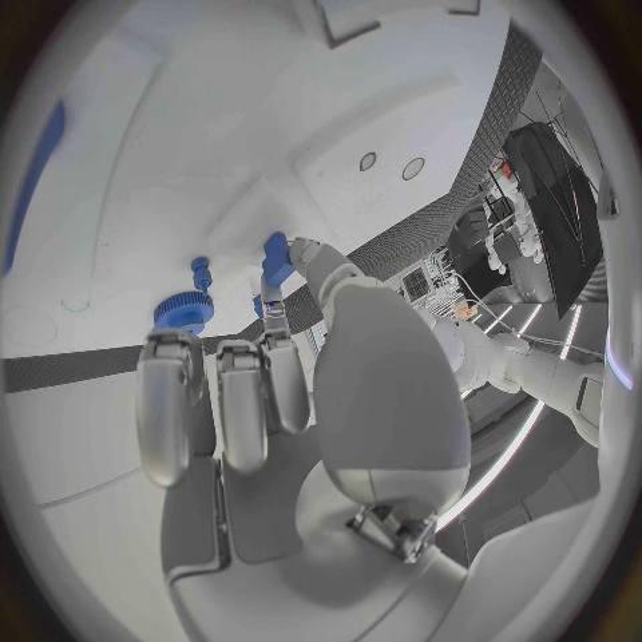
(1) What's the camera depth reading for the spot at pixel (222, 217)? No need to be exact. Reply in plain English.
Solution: About 10 centimetres from the camera.
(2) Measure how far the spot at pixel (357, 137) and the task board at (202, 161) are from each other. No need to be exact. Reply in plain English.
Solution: roughly 8 centimetres
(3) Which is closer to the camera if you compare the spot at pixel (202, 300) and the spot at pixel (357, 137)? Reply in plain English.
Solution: The closer one is the spot at pixel (357, 137).
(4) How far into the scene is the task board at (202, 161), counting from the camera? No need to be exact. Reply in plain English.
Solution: About 6 centimetres from the camera.
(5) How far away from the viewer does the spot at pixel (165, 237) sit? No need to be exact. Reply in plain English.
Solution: Estimated at 8 centimetres.
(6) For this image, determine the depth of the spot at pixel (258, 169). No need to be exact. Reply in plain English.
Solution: Close to 8 centimetres.
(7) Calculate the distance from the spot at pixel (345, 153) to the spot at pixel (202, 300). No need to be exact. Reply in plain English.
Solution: I'd say 16 centimetres.
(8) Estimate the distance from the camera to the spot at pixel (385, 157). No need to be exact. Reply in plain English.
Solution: The depth is 10 centimetres.
